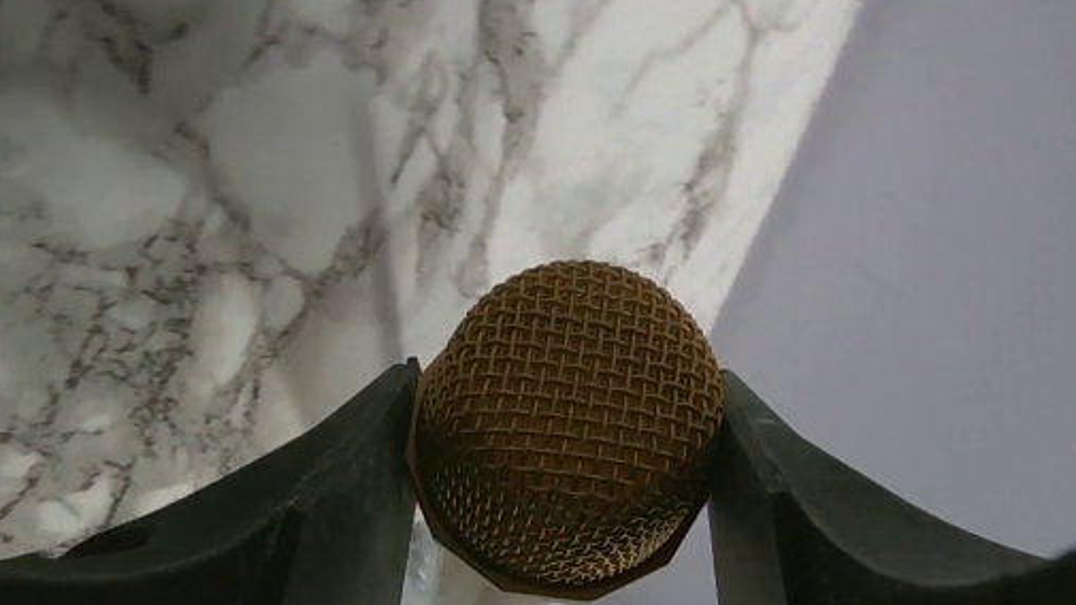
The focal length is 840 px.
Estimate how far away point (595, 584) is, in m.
0.123
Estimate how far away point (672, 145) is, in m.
0.292
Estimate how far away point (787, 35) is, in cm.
30.7
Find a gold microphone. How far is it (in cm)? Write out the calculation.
Position in the image: (567, 407)
Endpoints: (535, 595), (594, 263)
Span in the image = √((594 - 535)² + (595 - 263)²) = 337 px
Real span ≈ 5.0 cm
Distance = focal length × real span / span in the image = 840 × 5.0 / 337 = 12.5 cm
